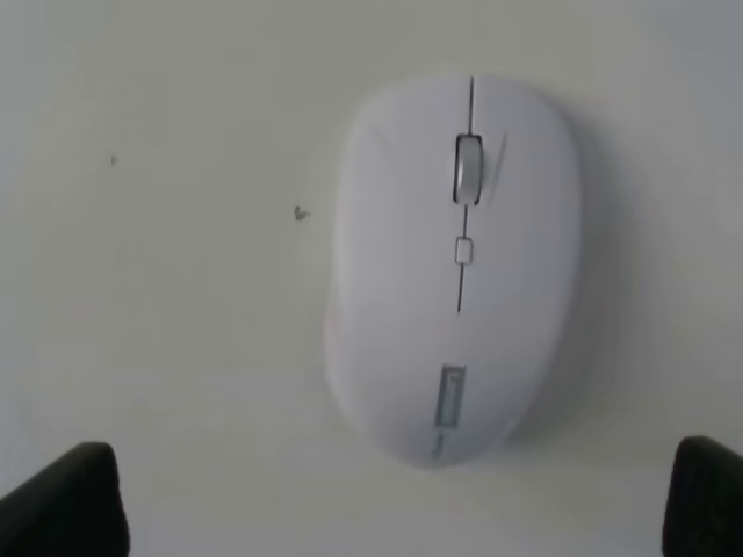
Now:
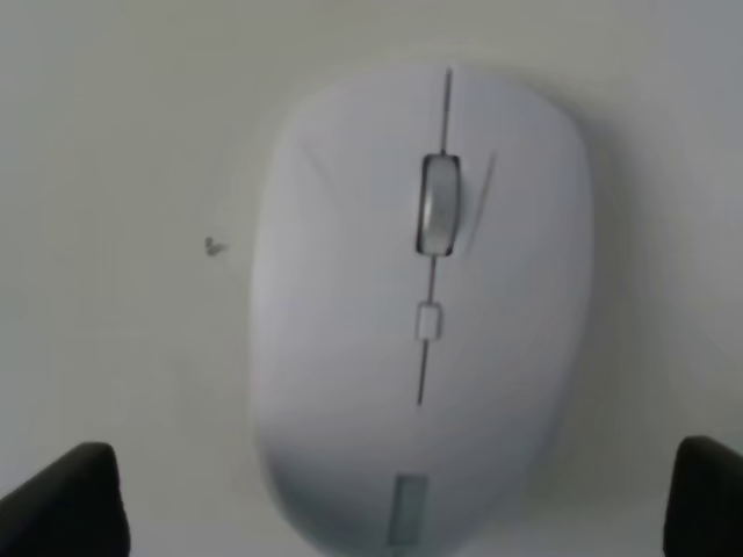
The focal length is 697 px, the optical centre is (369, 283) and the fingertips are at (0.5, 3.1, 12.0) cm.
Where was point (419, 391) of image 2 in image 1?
[458, 301]
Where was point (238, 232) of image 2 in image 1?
[319, 201]
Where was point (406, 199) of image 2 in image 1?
[445, 166]
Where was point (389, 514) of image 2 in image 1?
[437, 397]
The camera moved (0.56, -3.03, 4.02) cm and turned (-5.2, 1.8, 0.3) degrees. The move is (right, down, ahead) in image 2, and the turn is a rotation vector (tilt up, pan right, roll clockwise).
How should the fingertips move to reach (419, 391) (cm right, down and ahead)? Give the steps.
Same point in image 1: (458, 301)
Lens distortion: small
Without the rotation = (458, 301) rotated by (5.2, -1.8, -0.3) degrees = (436, 237)
Parallax in y = 237 - 391 = -154 px
Pixels from centre = 237 - 283 = -46 px
Depth = (focal length * move down - pixels from centre * move ahead) / parallax = (697 * (-3.03) - (-46) * 4.02) / (-154) = (-2111.91 - (-184.92)) / (-154) = -1926.99 / (-154) = 12.5 cm
Right of the camera = (x - centre x) * depth / focal length = (419 - 369) * 12.5 / 697 = 0.9 cm
Down from the camera = (y - centre y) * depth / focal length = (391 - 283) * 12.5 / 697 = 1.9 cm
From the fingertips = (right, down, depth) - fingertips = (0.9, 1.9, 12.5) - (0.5, 3.1, 12.0) = (0.4, -1.2, 0.5) cm
Would closing now pinch that exact spot? maybe
